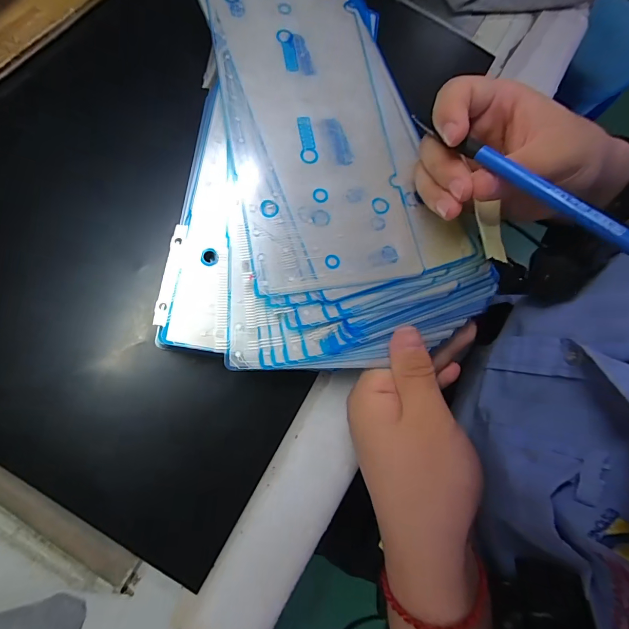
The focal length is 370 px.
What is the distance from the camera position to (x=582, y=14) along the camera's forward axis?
1.270 ft

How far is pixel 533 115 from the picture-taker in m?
0.222

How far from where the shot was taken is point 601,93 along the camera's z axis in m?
0.955

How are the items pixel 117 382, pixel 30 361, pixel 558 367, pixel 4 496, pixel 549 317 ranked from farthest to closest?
pixel 117 382 → pixel 30 361 → pixel 549 317 → pixel 558 367 → pixel 4 496

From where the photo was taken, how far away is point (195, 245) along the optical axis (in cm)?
22.3

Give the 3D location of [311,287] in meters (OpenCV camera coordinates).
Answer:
(-0.003, -0.017, 0.223)

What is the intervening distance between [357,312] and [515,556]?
0.546 ft

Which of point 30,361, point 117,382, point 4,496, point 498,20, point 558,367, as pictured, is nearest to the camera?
point 4,496

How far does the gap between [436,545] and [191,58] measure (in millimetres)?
519

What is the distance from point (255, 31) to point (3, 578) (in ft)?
1.273

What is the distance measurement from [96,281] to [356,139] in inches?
20.02

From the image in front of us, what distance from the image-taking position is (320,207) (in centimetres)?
23.6

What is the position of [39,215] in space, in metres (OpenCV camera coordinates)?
(-0.411, -0.147, 0.496)

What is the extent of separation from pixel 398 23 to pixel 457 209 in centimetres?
24.5

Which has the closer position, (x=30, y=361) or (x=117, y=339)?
(x=30, y=361)

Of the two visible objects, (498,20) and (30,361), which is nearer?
(498,20)

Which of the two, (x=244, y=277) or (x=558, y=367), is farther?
(x=558, y=367)

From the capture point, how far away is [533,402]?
27.2 centimetres

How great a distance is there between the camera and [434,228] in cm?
25.2

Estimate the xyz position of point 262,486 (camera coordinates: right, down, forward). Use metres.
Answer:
(-0.035, 0.107, 0.236)

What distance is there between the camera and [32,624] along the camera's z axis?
0.195 meters

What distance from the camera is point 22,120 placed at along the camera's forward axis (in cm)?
42.1

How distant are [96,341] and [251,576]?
0.504 metres
